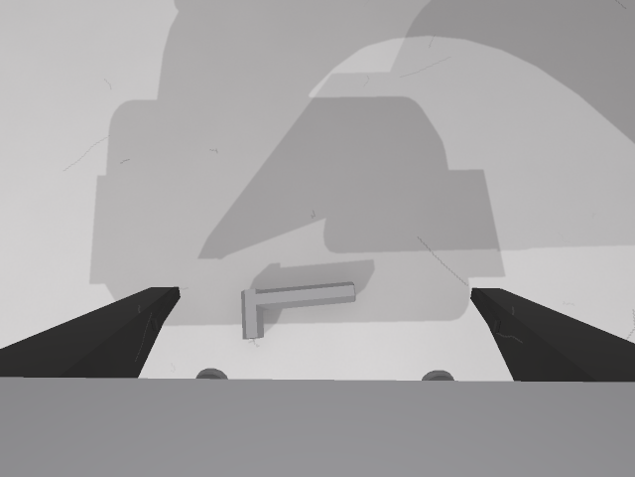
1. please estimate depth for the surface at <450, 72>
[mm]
Approx. 154 mm.
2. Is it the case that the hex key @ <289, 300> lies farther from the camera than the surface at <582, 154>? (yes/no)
No.
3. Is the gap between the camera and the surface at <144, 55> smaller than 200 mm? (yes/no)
Yes.
